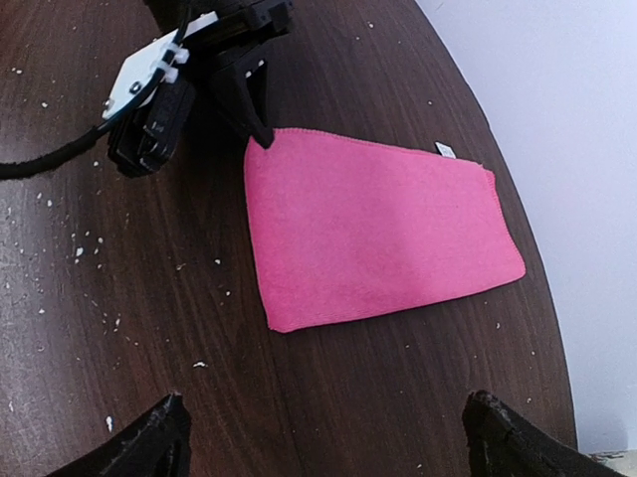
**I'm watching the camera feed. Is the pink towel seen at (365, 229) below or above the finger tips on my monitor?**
above

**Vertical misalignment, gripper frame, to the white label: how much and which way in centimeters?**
up: 3.3

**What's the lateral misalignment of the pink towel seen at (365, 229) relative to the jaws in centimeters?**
right: 3.0

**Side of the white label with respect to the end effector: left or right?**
right

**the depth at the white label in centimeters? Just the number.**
36.9

